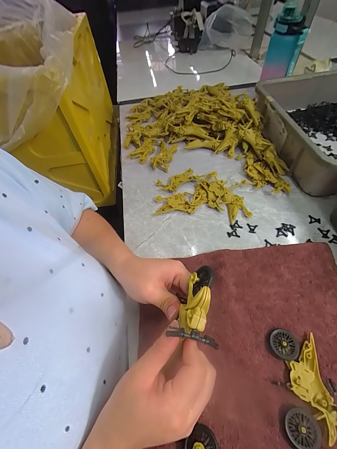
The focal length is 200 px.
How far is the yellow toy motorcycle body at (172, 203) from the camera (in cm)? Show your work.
Opposite edges: (156, 210), (196, 209)
Real size ≈ 8.5 cm
Size in pixels = √((196 - 156)² + (210 - 209)²) = 40 px
Depth = focal length × real size / size in pixels = 200 × 8.5 / 40 = 42.5 cm
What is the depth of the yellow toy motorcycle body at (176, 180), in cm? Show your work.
Opposite edges: (155, 185), (193, 171)
Real size ≈ 9.4 cm
Size in pixels = √((193 - 155)² + (185 - 171)²) = 40 px
Depth = focal length × real size / size in pixels = 200 × 9.4 / 40 = 47.0 cm
